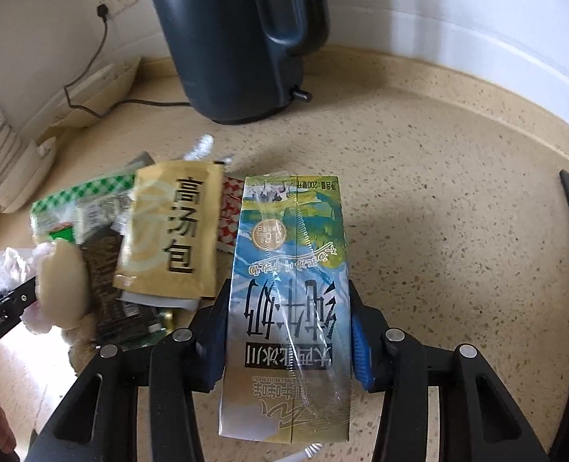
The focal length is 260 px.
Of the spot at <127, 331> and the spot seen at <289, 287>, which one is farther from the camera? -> The spot at <127, 331> is the more distant one.
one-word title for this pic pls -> Countertop
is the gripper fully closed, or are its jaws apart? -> The jaws are apart, with a box between them.
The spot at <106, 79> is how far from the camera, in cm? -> Roughly 36 cm from the viewpoint.
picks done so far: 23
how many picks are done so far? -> 23 picks are done so far.
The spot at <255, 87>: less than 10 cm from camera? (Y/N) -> N
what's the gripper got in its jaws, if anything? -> a tall printed box
